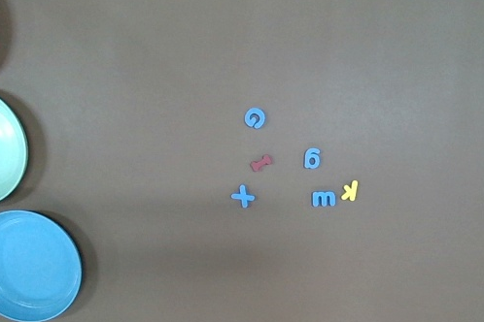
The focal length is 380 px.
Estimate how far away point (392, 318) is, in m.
0.648
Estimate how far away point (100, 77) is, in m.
0.601
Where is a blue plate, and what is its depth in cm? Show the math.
Location: (25, 257)
Endpoints: (27, 211), (27, 321)
Size in the image = 321 - 211 = 110 px
Real size: about 19.3 cm
Distance from the camera = focal length * real size / size in the image = 380 * 19.3 / 110 = 66.7 cm
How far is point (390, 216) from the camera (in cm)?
62.1
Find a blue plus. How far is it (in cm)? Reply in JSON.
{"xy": [246, 198], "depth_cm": 62.1}
